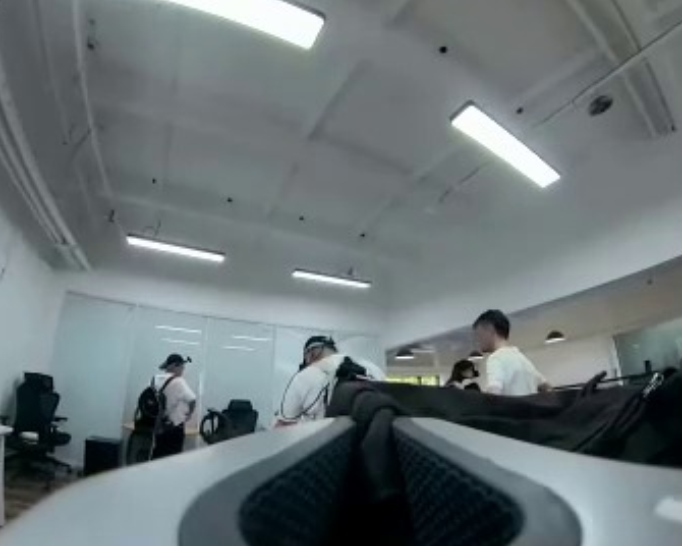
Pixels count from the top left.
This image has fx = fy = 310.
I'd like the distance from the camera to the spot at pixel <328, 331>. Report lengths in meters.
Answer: 5.60
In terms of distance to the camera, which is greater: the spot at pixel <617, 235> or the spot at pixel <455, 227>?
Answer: spot at pixel <455, 227>
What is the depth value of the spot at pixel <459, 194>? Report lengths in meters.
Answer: 3.98
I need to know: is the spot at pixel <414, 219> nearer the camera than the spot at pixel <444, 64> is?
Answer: no
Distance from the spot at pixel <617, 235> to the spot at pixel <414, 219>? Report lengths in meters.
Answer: 2.85
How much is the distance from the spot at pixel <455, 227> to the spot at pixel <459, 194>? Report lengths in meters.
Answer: 0.95
